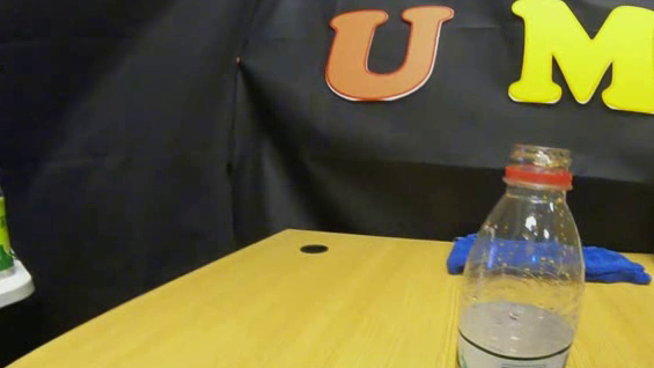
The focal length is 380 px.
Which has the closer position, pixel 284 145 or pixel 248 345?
pixel 248 345

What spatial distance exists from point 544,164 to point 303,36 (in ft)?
2.759

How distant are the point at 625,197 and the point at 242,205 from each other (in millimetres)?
868

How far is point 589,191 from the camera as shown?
0.582m

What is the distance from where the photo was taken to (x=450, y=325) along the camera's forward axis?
342mm

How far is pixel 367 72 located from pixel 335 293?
1.791 feet

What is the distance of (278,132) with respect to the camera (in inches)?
34.47

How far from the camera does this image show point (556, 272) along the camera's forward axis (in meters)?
0.117

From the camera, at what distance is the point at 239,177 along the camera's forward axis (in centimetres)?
90.7

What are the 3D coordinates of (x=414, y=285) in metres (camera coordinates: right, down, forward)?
(0.116, 0.157, 0.475)

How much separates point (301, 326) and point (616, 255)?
1.627ft

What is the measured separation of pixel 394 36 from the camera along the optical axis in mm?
758

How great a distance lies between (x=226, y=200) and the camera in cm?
90.1

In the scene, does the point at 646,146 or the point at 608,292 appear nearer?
the point at 608,292

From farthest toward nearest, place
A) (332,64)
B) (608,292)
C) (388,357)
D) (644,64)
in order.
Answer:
(332,64), (644,64), (608,292), (388,357)

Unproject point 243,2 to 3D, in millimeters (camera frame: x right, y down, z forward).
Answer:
(-277, -542, 874)

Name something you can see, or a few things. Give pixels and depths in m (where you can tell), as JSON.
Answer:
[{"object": "wooden table", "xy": [222, 336], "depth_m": 0.347}, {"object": "clear water bottle", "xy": [512, 336]}]

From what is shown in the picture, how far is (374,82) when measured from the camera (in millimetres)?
777
